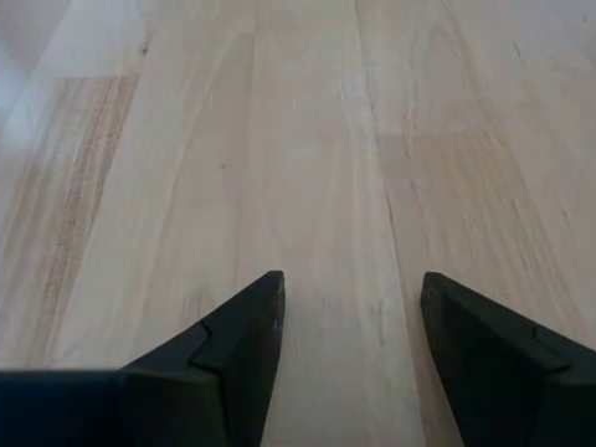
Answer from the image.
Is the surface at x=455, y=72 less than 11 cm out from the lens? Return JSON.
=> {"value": false}
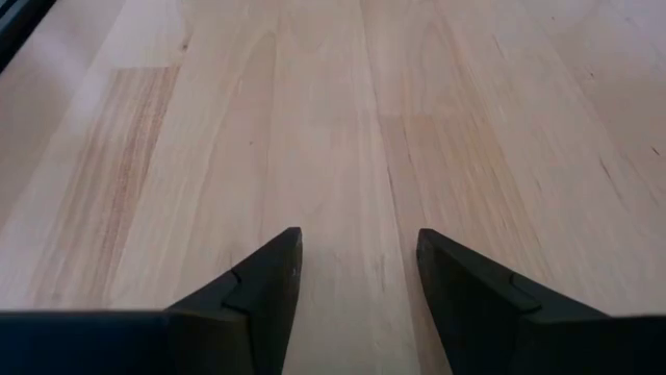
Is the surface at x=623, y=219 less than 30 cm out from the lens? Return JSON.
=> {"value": true}
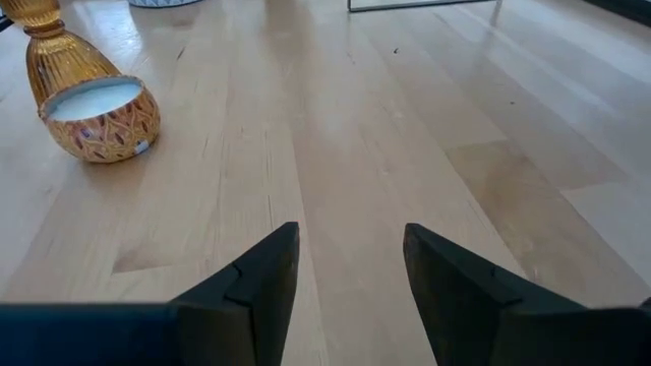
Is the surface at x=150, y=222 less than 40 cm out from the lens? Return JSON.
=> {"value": true}
